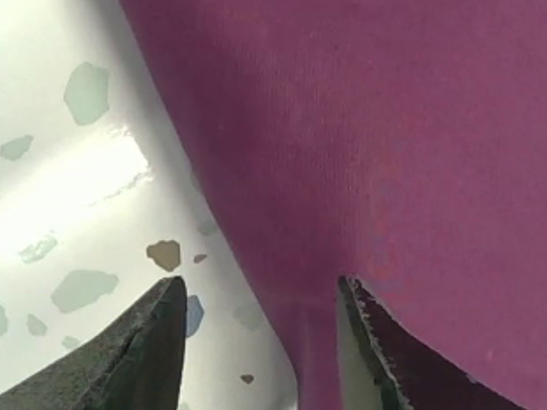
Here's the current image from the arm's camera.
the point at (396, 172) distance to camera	8.3 in
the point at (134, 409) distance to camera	3.8 in
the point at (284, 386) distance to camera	11.2 in
